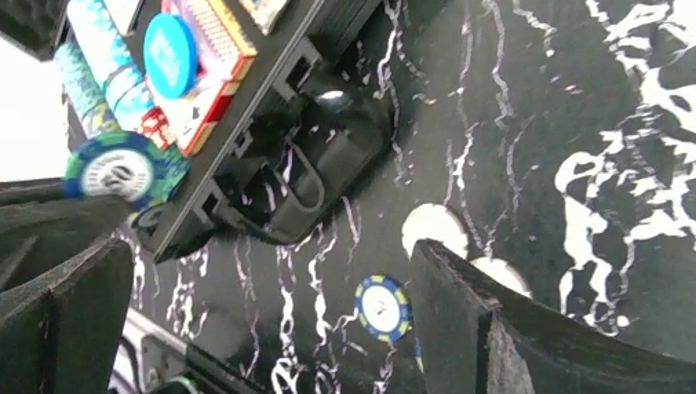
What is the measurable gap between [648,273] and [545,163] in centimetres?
6.2

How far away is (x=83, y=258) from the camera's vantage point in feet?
0.400

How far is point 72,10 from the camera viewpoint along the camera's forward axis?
433 mm

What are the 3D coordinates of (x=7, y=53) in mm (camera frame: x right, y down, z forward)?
(-378, -160, 627)

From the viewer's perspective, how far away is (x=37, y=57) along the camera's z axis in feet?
1.647

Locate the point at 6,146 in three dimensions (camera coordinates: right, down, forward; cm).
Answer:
(-38.9, -5.7, 64.6)

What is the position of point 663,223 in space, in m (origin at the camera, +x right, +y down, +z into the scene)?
(0.125, 0.011, 0.249)

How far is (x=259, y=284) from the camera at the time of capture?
0.443 m

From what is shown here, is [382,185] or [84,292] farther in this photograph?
[382,185]

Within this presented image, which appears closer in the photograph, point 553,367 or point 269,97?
point 553,367

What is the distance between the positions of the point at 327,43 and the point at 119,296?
201 mm

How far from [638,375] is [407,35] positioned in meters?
0.271

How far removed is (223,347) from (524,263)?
28.9 cm

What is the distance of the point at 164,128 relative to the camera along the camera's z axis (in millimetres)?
393

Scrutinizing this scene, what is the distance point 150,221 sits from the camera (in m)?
0.431

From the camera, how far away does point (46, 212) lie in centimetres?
21.0

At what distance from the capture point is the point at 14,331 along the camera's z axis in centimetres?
8.5

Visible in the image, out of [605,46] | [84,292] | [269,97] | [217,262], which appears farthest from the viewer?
[217,262]

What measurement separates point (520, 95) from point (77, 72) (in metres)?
0.344

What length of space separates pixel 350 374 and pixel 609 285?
0.600ft

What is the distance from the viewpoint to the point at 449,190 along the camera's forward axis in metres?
0.315

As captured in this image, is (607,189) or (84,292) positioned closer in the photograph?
(84,292)

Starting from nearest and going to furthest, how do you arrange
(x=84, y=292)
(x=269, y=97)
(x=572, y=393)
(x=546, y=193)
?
(x=572, y=393)
(x=84, y=292)
(x=546, y=193)
(x=269, y=97)
